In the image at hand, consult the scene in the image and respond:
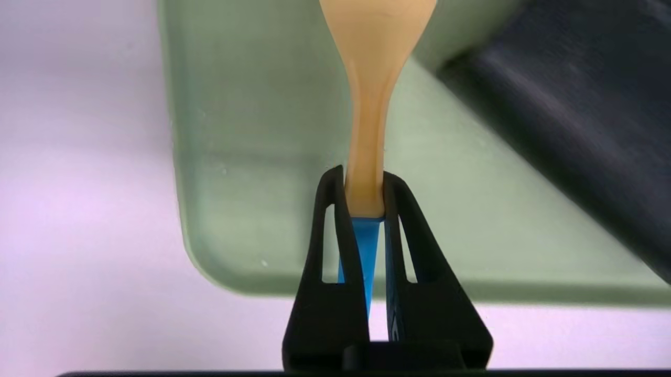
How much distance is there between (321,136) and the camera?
0.523 feet

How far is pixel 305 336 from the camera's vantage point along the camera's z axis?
0.247 ft

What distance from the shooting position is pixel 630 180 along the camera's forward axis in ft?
0.430

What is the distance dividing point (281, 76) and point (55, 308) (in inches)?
7.39

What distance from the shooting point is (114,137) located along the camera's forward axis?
0.520 feet

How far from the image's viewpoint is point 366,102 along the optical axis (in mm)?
116

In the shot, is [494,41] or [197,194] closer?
[494,41]

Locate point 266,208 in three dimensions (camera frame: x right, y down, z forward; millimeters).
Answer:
(-35, 9, 172)

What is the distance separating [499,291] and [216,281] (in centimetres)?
15.9

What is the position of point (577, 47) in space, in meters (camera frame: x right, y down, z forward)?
(0.082, -0.049, 0.113)

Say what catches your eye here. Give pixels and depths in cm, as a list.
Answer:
- spoon (366,104): 11.6 cm

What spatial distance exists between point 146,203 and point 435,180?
147 millimetres

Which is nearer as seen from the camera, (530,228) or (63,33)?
(63,33)

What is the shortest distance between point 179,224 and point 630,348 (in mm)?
288

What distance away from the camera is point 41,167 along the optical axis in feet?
0.534

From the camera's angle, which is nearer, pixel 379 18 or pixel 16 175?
pixel 379 18

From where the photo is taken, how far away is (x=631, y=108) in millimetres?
121

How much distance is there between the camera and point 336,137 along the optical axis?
0.160 m
